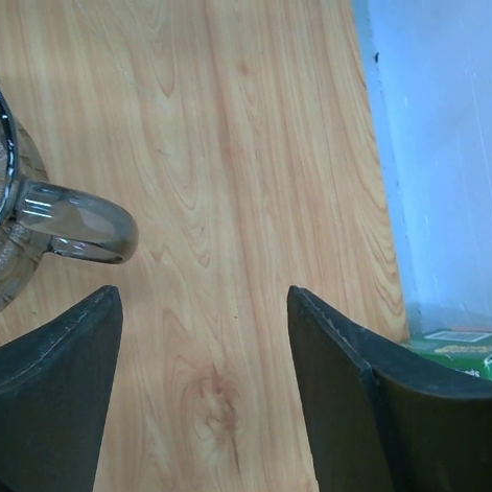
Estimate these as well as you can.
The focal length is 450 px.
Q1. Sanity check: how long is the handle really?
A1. 3.9 cm

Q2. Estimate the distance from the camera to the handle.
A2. 13.4 cm

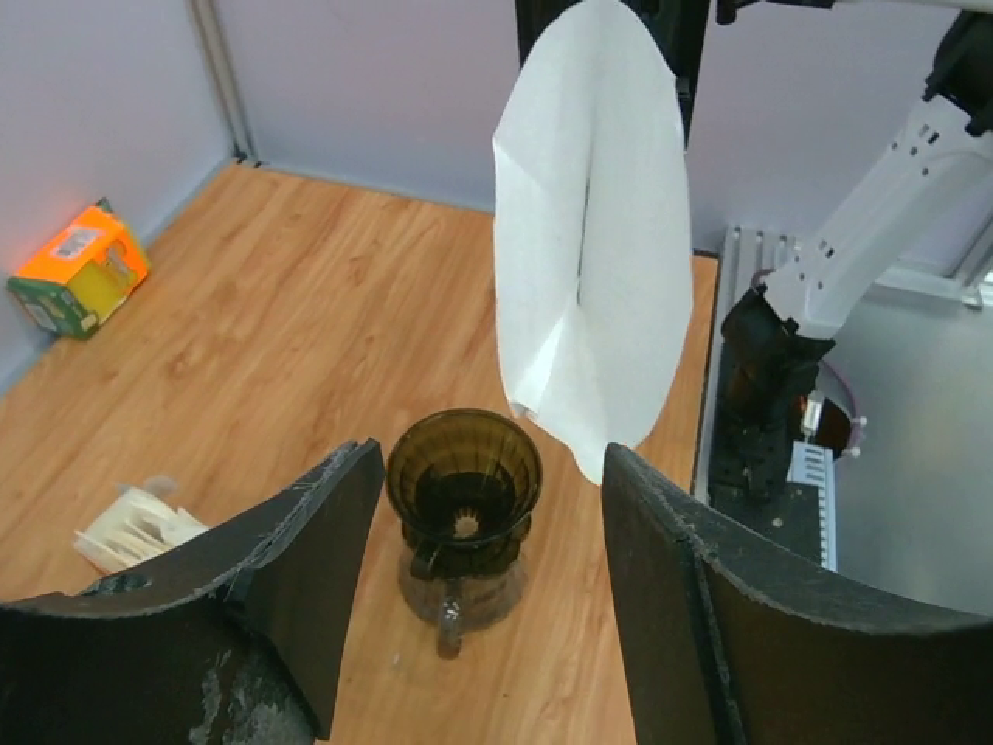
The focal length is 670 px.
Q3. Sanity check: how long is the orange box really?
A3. 14.3 cm

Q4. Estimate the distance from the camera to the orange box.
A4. 71.8 cm

